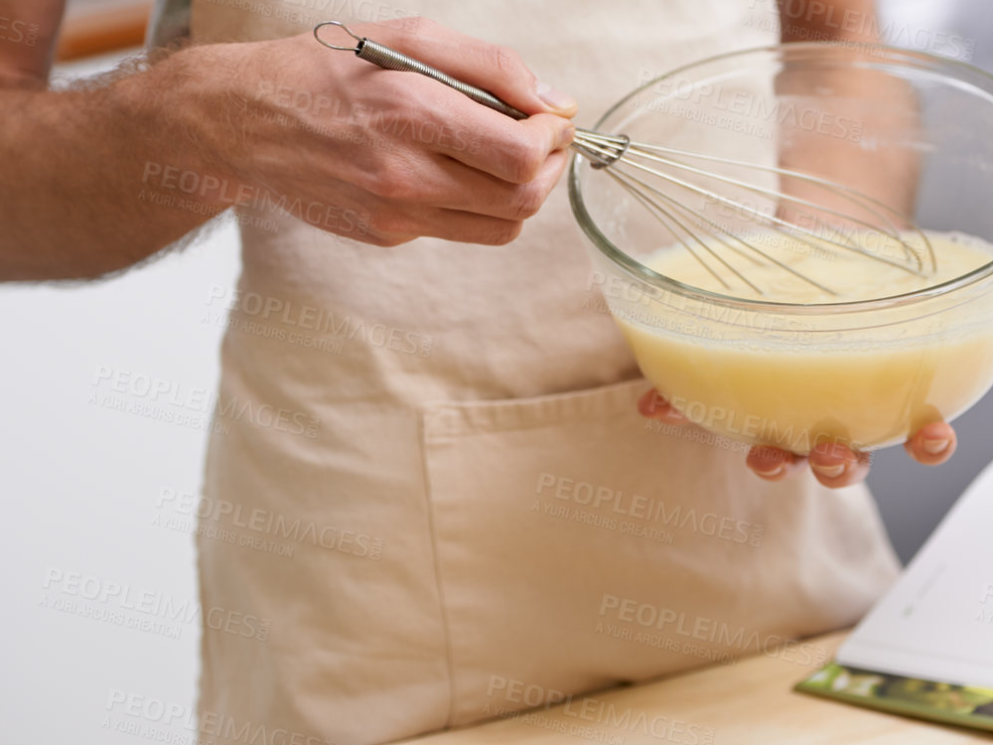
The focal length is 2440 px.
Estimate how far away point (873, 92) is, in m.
1.06
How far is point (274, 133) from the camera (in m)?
0.90
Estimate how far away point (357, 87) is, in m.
0.88
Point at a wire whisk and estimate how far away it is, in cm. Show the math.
Pixel: (705, 197)
Edge pixels: (314, 32), (927, 274)
Size in the image = sqrt((927 - 314)**2 + (274 - 32)**2) = 659 px
Real size ~ 28.1 cm
Distance = focal length * real size / size in the image = 2440 * 28.1 / 659 = 104.0 cm
